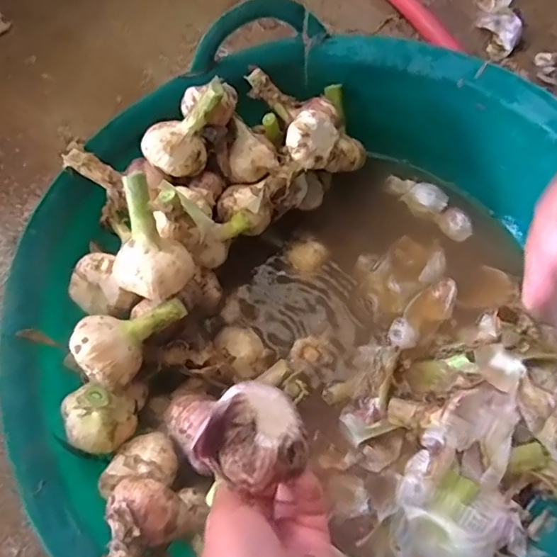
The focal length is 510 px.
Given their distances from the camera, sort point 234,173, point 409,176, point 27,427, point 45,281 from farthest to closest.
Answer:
1. point 409,176
2. point 234,173
3. point 45,281
4. point 27,427

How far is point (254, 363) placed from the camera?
483 millimetres

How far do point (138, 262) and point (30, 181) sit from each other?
36.6 centimetres

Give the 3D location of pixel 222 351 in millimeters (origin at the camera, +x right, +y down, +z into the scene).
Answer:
(-53, 69, 481)

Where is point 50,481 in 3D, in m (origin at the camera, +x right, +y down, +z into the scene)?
(-0.166, 0.148, 0.371)

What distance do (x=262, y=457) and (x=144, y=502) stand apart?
0.12m

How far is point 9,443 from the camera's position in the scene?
0.37m

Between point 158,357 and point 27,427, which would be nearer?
point 27,427

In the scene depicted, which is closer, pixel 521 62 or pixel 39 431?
pixel 39 431

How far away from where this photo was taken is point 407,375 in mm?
490

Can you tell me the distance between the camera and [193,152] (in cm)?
45.9

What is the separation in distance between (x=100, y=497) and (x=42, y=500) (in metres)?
0.04

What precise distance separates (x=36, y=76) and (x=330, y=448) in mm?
671

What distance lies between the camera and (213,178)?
0.48 metres

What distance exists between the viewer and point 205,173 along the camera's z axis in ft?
1.59

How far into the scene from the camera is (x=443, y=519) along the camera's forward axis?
383 millimetres

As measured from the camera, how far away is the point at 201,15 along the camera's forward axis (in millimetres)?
801

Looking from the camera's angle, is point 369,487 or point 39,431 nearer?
point 39,431

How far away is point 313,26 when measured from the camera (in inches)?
20.29

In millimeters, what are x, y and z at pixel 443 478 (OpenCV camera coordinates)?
(135, 163, 415)

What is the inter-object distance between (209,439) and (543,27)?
818 mm

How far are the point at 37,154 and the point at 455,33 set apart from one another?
25.11 inches

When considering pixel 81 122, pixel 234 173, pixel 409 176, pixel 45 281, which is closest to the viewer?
pixel 45 281
